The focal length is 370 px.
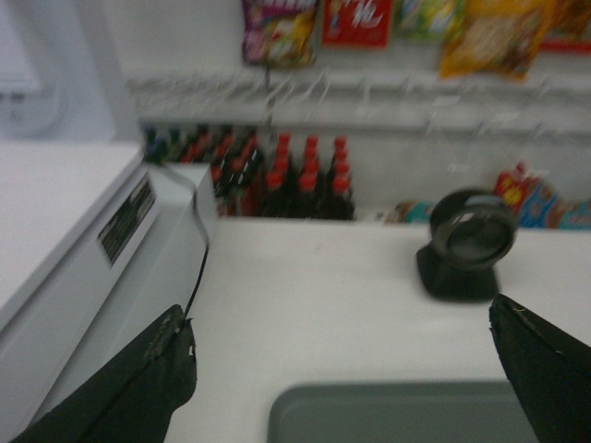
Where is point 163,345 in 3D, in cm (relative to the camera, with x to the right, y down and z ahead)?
(-3.1, 2.6, 8.3)

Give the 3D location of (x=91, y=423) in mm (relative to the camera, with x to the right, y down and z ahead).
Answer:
(-35, 33, 62)

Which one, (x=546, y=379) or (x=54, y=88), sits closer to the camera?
(x=546, y=379)

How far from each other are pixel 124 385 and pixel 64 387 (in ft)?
0.801

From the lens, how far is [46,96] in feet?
1.378

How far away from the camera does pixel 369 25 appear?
810mm

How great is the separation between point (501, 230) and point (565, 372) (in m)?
0.389

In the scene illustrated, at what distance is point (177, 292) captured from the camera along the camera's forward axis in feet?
1.373

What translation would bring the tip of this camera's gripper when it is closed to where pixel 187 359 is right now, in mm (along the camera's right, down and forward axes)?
(-39, 13, 1)

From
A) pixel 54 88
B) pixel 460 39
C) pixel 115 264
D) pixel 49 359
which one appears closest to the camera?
pixel 49 359

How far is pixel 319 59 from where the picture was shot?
886 mm

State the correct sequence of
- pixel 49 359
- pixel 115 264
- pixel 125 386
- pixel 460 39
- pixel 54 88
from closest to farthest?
pixel 125 386
pixel 49 359
pixel 115 264
pixel 54 88
pixel 460 39

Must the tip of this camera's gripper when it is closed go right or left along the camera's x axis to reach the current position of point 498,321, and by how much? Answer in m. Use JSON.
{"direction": "right", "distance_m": 0.044}

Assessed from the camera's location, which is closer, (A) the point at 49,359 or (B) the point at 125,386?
(B) the point at 125,386

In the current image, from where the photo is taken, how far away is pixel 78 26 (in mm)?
380

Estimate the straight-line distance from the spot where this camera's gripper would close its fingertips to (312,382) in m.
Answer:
0.312

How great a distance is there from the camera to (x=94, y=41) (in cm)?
40.5

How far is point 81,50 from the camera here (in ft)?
1.297

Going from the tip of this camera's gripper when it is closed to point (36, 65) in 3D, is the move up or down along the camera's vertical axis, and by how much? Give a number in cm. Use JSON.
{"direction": "up", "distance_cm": 19.8}

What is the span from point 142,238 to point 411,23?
0.742 m

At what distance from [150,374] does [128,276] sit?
0.299m

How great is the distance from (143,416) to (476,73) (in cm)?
98.3

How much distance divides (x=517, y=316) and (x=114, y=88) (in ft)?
1.596

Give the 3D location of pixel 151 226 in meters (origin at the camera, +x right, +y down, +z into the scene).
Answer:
(-0.163, -0.003, 0.409)

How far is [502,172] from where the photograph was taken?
1.002m

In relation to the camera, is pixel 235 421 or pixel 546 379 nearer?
pixel 546 379

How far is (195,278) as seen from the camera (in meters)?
0.476
